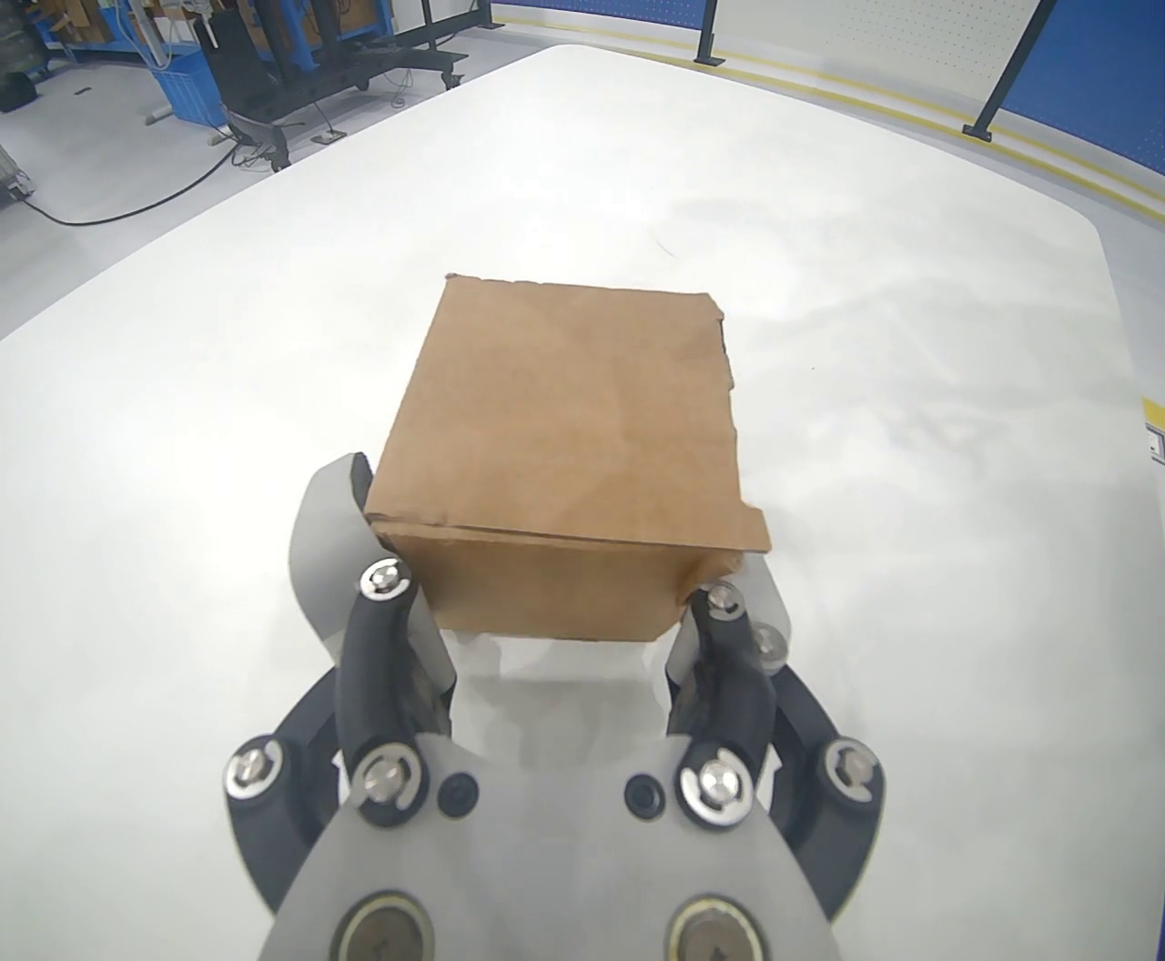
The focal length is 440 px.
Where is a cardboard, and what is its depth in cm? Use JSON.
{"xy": [556, 485], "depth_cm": 9.0}
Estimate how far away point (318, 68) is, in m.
1.82
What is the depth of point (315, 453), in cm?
18.9
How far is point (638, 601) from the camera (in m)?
0.11
